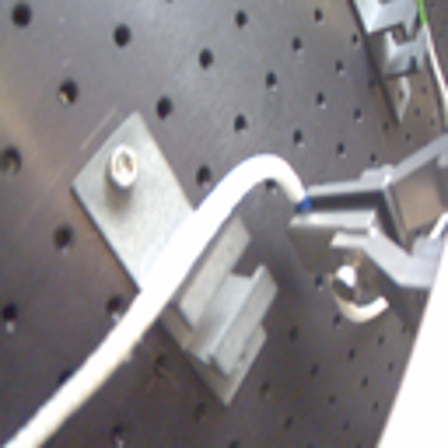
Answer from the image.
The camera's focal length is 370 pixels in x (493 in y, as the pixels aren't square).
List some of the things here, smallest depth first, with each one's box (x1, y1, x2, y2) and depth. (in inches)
1. silver screw: [108, 144, 136, 189]; 4.4 in
2. silver metal bracket: [74, 116, 276, 406]; 4.5 in
3. silver metal bracket: [354, 0, 427, 122]; 8.7 in

